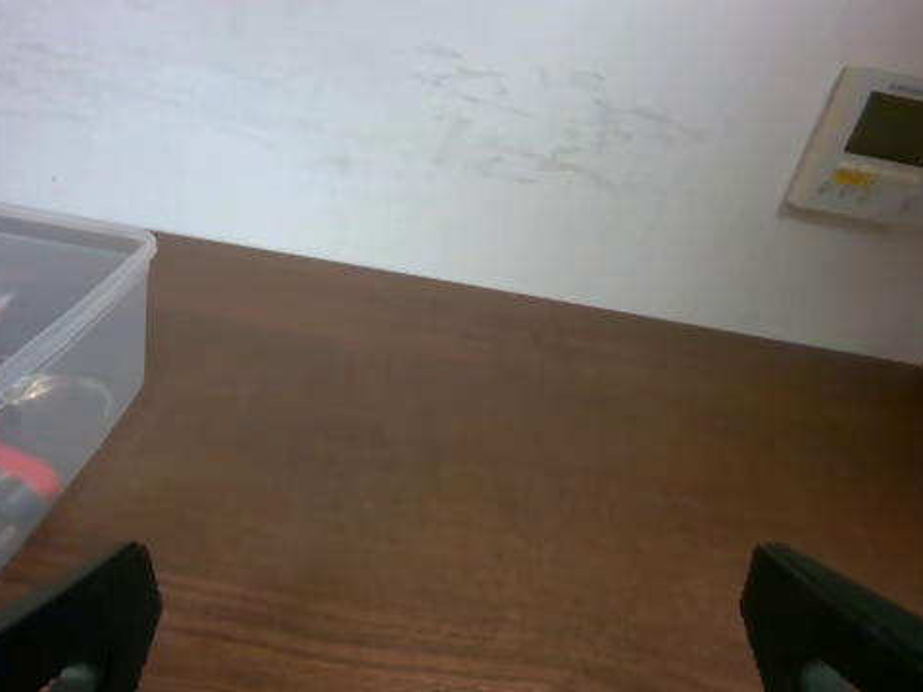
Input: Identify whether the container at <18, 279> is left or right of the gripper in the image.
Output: Left, that's it.
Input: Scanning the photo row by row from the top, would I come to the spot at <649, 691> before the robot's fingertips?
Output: No.
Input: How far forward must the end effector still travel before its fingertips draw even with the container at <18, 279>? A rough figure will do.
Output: 11 inches or so.
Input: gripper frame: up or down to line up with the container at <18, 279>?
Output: It's down in the gripper's frame.
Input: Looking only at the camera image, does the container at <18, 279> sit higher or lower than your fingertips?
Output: In the camera image, the container at <18, 279> appears higher than the fingertips.
